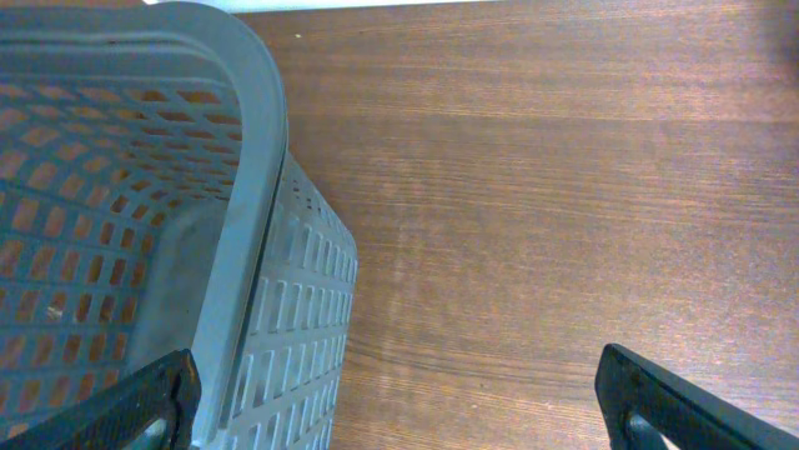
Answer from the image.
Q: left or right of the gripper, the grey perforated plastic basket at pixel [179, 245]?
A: left
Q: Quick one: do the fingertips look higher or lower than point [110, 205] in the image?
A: lower
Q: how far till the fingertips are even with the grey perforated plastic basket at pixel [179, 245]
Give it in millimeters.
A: 325 millimeters
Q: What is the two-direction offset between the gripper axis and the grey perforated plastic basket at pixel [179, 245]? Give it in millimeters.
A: 250 millimeters left / 147 millimeters down
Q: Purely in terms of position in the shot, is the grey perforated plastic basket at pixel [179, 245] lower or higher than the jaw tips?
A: higher
